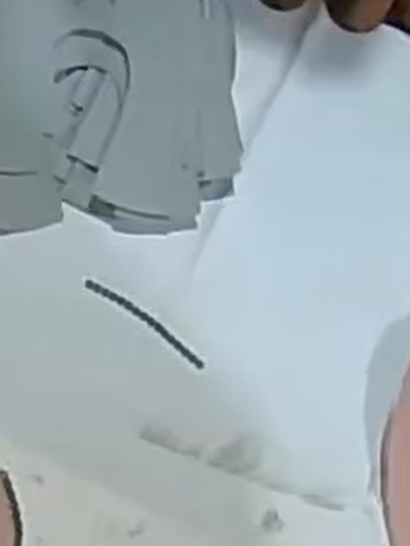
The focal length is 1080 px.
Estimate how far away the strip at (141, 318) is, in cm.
66.1
